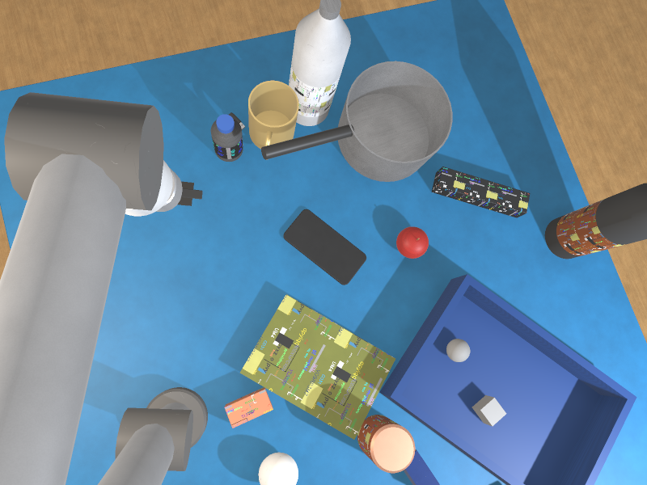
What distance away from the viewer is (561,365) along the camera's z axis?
94.8 cm

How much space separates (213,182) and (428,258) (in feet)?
1.45

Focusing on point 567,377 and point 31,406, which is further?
point 567,377

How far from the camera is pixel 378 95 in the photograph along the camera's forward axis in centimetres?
101.2

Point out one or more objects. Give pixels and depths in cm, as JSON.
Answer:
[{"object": "box", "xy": [248, 407], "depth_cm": 82.6}, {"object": "ball", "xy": [458, 350], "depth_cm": 89.0}, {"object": "bottle", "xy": [227, 138], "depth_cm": 85.6}]

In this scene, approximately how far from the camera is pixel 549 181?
1.03 metres

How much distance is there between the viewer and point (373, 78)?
947 mm

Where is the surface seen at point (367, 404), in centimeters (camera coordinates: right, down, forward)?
(7.8, 28.7, 86.5)

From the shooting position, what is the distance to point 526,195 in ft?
3.20

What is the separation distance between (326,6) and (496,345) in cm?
67.7

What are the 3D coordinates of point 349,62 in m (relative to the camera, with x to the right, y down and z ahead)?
(0.055, -0.377, 1.023)

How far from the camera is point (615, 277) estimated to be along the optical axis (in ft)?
3.31

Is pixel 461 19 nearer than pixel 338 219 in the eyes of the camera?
No

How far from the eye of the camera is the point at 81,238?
303 mm

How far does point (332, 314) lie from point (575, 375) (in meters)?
0.49

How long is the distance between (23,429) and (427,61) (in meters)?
1.01

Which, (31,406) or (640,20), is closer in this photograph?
(31,406)

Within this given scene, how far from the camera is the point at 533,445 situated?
91.6cm
